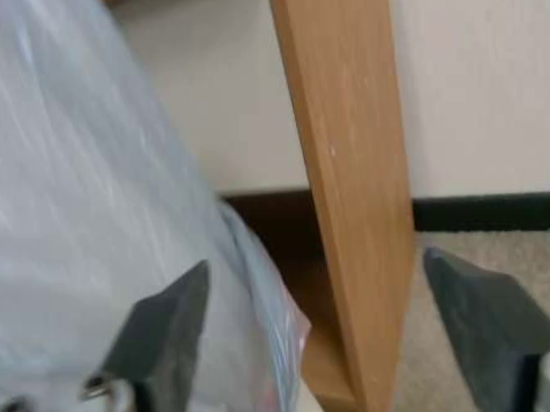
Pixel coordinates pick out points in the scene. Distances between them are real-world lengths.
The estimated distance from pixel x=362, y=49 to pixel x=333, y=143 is 12.7 cm.
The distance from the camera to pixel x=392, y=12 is 60.9 cm.
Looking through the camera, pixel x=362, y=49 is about 44.5 cm away.
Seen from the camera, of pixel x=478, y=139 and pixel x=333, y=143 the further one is pixel x=478, y=139.
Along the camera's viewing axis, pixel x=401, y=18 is 60.8 cm out.
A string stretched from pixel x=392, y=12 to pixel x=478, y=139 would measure 20.5 cm.
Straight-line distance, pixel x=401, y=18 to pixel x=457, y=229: 29.6 cm.
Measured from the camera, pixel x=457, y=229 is 70.9 cm away.
